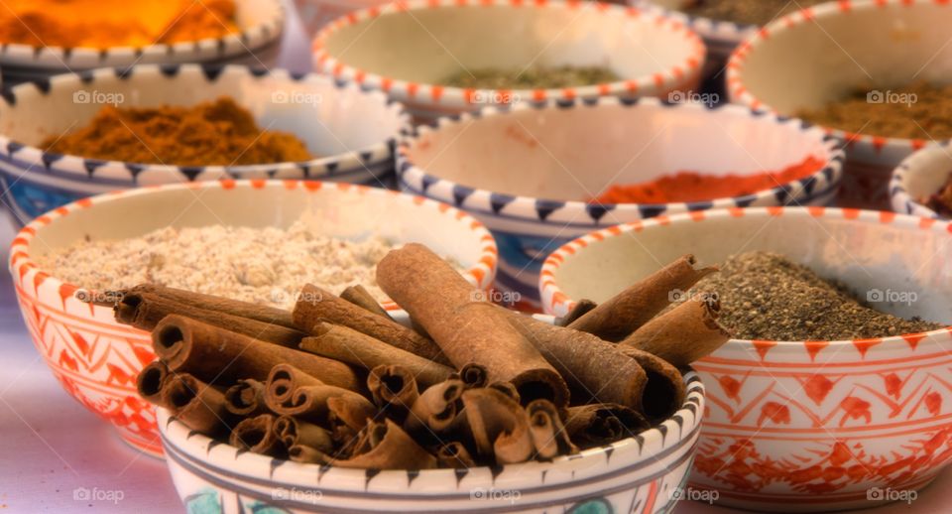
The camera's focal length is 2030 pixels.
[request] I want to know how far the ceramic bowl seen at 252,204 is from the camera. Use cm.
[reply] 70.1
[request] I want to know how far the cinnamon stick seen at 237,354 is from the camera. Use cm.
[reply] 52.4
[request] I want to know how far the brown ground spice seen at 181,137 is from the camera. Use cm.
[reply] 76.9
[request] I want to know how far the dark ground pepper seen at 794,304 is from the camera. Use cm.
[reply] 60.3
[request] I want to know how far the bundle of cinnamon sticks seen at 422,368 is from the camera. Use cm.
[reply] 52.8
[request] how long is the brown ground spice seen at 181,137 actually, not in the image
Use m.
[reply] 0.096
